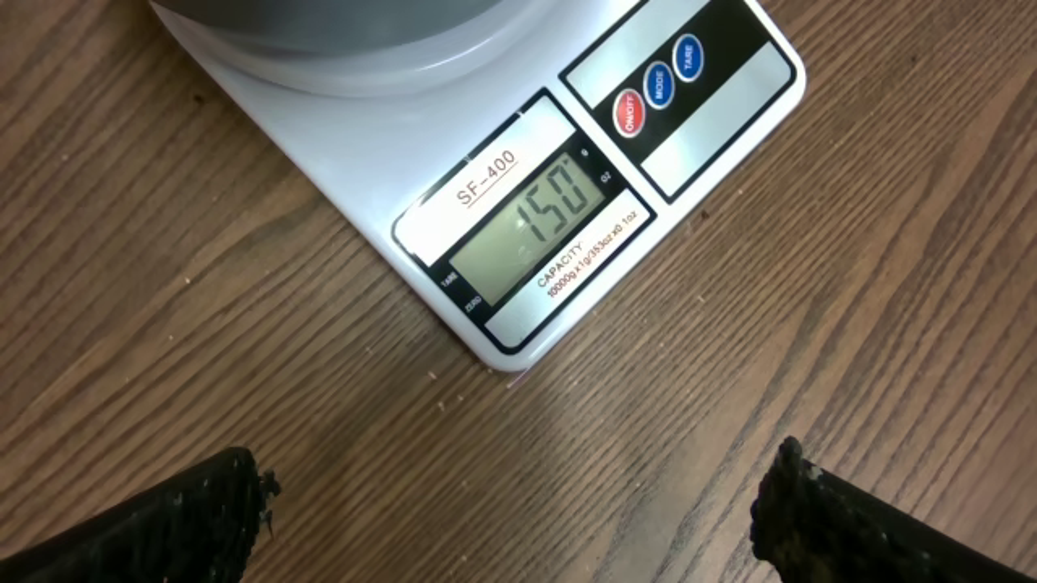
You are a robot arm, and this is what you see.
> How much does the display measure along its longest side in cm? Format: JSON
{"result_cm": 5}
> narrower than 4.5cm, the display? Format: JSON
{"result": true}
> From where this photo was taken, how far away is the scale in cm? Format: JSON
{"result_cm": 17}
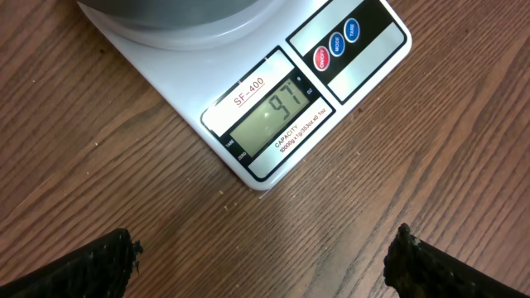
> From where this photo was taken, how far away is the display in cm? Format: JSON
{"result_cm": 17}
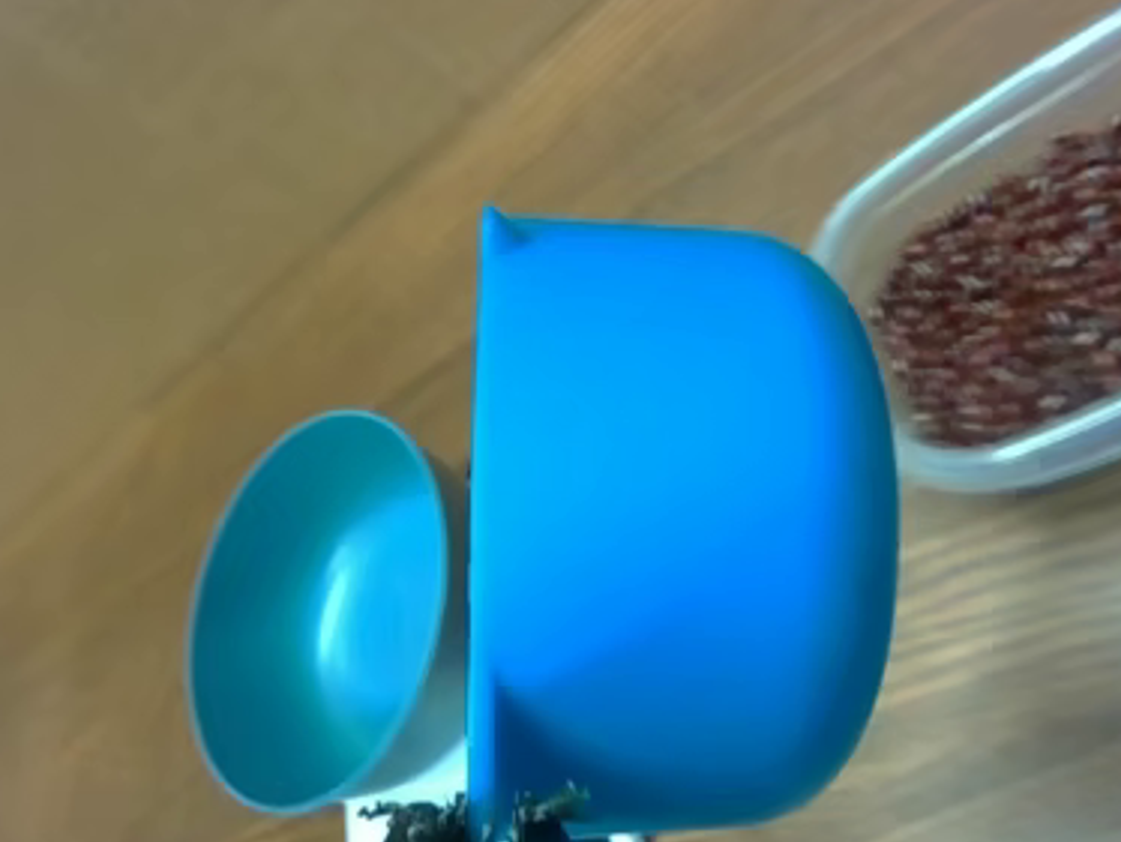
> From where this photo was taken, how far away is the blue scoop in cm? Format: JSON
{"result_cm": 10}
